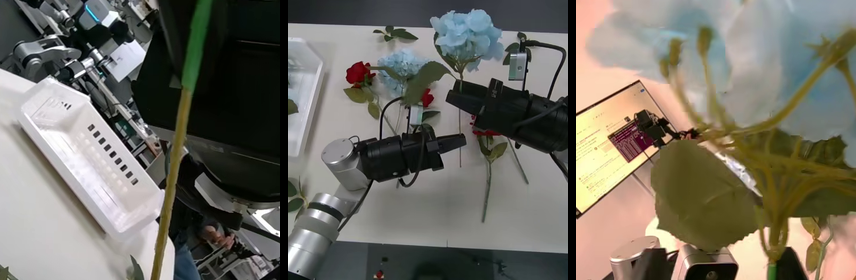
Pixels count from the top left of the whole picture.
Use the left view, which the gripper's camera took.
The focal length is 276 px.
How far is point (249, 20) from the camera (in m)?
0.111
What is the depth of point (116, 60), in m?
2.880
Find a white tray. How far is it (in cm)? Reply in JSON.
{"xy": [86, 157], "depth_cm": 77.4}
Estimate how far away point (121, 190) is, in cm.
78.7
